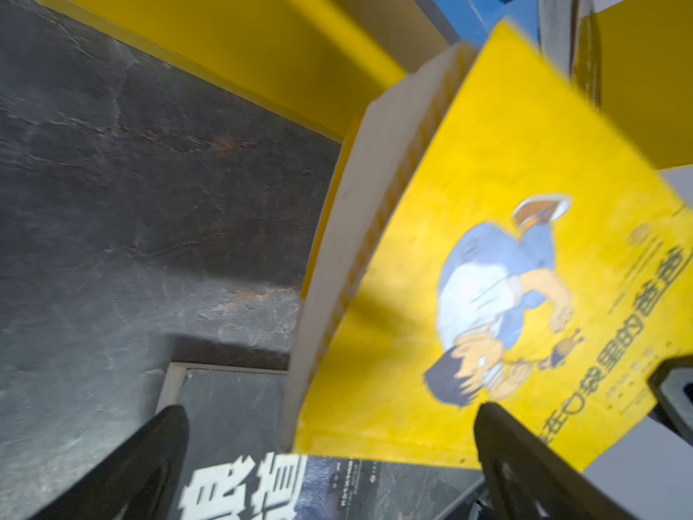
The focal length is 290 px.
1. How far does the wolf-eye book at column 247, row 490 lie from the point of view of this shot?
7.2 inches.
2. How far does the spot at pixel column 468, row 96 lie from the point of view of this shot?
3.3 inches.
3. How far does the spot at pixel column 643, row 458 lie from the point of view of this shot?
22.8 inches.
